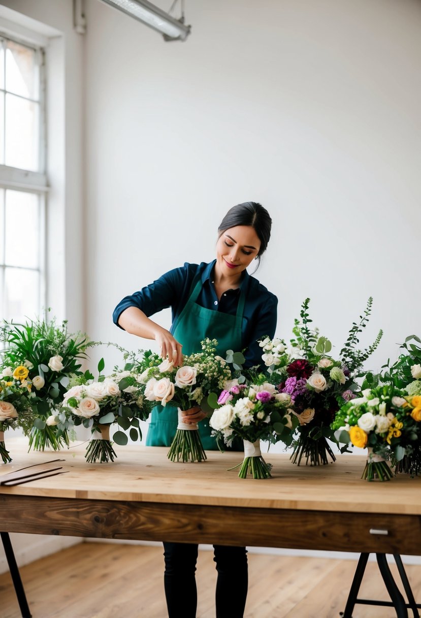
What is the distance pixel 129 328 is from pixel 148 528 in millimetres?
983

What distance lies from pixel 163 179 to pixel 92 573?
2.67 metres

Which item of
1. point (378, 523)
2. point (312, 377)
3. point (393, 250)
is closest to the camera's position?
point (378, 523)

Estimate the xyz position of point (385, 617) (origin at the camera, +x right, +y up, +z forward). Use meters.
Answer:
(0.92, -1.62, 3.64)

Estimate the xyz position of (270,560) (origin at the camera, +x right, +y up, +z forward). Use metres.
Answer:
(0.39, -1.63, 4.52)

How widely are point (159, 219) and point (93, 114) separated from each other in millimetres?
948

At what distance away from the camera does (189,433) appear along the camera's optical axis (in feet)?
8.93

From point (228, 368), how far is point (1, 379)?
89cm

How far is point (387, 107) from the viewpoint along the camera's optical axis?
441 cm

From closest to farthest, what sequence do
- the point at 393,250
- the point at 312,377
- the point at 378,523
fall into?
the point at 378,523
the point at 312,377
the point at 393,250

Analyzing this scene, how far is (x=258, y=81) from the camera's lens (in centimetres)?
468

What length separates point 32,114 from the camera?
194 inches

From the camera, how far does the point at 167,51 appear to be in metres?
4.91

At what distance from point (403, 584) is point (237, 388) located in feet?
4.97

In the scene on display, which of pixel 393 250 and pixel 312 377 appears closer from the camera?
pixel 312 377

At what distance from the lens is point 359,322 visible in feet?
14.7

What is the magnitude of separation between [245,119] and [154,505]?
3.18 metres

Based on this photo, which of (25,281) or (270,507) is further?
(25,281)

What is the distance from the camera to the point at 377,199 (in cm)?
445

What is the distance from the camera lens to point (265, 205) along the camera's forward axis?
4.68 meters

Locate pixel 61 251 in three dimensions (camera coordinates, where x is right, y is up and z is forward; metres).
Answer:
(-1.07, 0.41, 4.96)

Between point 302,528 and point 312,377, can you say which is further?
point 312,377

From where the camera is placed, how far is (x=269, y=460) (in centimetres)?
281
